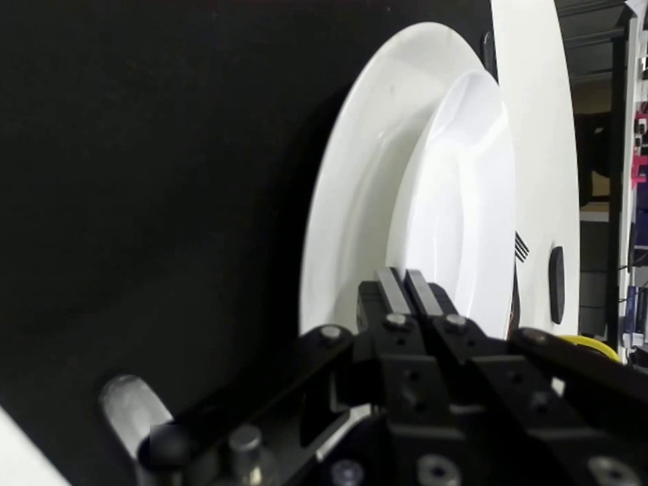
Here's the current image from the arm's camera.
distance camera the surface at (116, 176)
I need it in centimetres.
Approximately 11.3 centimetres
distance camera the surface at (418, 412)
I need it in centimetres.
Approximately 8.4 centimetres
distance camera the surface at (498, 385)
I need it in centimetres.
Approximately 9.6 centimetres
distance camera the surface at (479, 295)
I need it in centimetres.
Approximately 29.8 centimetres
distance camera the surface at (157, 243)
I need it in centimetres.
Approximately 12.4 centimetres
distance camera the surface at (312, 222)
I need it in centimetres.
Approximately 14.3 centimetres
